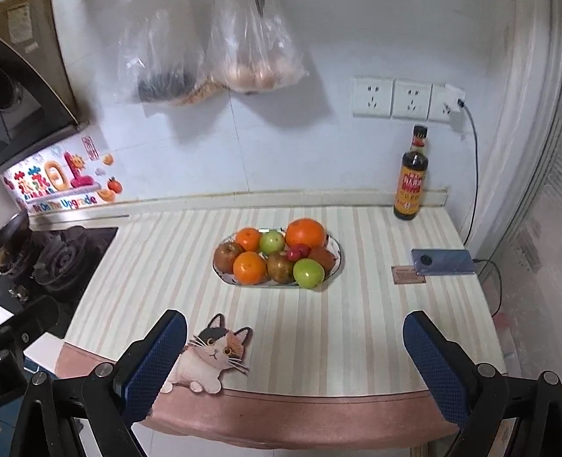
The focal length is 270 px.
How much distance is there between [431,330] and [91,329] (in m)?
0.69

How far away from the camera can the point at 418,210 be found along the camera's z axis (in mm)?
668

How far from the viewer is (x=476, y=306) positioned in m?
0.44

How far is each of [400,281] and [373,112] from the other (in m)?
0.37

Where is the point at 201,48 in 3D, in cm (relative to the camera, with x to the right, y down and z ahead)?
(-15.8, -34.7, 41.5)

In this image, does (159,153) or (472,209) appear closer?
(472,209)

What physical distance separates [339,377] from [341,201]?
0.45 m

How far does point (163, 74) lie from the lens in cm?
40.3

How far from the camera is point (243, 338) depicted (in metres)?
0.47

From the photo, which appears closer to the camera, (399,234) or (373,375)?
(373,375)

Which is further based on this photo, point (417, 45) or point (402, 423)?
point (417, 45)

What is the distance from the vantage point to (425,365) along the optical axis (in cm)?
8.3

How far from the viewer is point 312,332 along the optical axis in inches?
18.25

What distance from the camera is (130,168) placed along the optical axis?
2.266ft

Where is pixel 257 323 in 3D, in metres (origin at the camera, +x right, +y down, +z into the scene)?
(-0.046, 0.182, 0.491)

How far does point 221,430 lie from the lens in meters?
0.34

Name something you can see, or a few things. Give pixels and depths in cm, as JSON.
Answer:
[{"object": "oval dish", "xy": [336, 268], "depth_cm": 52.7}]

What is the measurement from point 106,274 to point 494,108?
1069 mm
